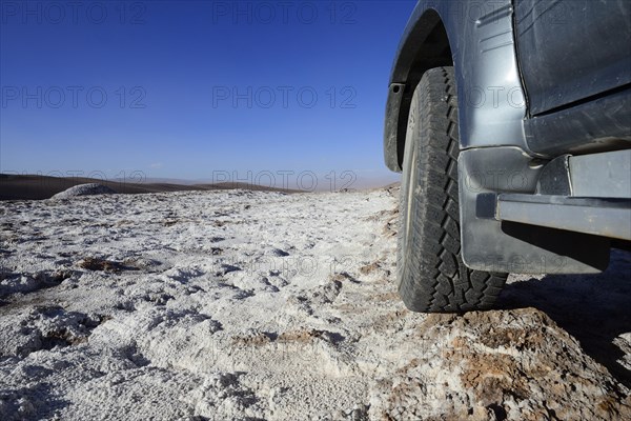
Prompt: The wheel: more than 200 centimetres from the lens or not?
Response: No

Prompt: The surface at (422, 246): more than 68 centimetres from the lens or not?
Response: Yes

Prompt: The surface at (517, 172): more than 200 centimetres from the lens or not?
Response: No

